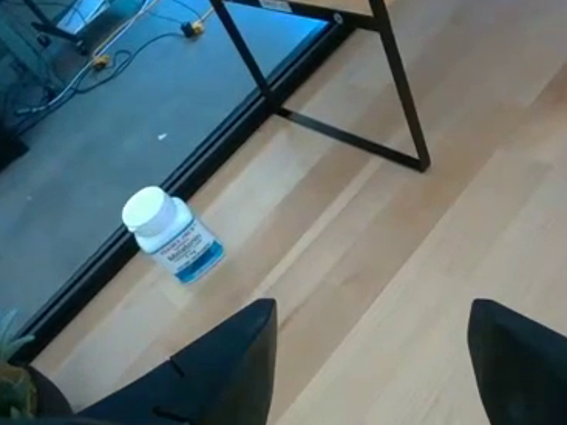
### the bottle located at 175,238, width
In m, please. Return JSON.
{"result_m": 0.047}

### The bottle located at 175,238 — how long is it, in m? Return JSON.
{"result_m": 0.091}

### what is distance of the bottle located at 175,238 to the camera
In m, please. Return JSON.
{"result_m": 0.407}

